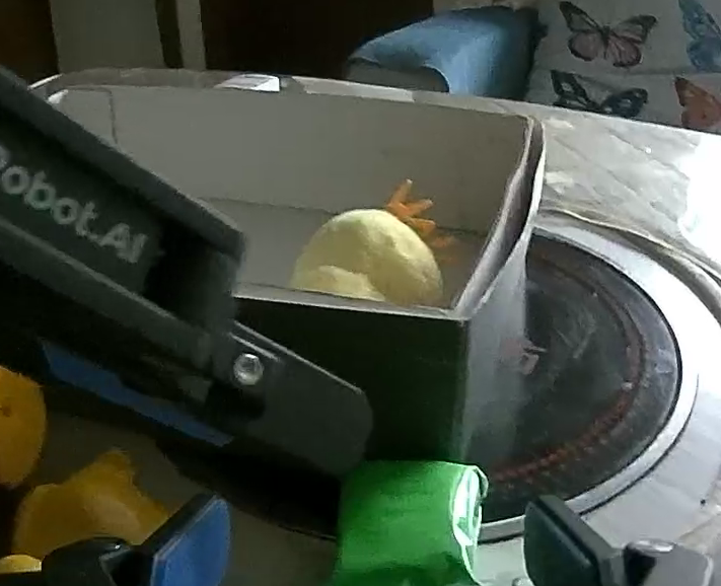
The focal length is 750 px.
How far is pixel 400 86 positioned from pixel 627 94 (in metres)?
0.498

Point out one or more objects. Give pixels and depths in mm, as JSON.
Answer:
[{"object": "round dark inset", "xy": [608, 376], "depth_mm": 290}]

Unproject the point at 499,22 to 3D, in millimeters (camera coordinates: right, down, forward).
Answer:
(290, -574, 1509)

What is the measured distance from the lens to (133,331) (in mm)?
85

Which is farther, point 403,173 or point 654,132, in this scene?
point 654,132

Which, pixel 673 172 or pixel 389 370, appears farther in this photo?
pixel 673 172

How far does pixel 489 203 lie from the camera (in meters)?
0.375

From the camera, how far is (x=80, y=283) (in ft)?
0.260

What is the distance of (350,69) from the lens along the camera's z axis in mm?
1345

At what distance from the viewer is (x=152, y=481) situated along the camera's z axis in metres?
0.248

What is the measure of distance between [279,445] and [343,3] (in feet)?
7.797

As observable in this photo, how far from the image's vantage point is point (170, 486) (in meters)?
0.246

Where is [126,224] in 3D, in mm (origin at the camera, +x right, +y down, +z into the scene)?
(-27, -8, 84)

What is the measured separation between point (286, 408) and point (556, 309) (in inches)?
8.99

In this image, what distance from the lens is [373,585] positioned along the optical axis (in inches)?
6.87

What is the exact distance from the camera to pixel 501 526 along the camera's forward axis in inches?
8.96

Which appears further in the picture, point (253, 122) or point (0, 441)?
point (253, 122)

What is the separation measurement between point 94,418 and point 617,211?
30.3cm
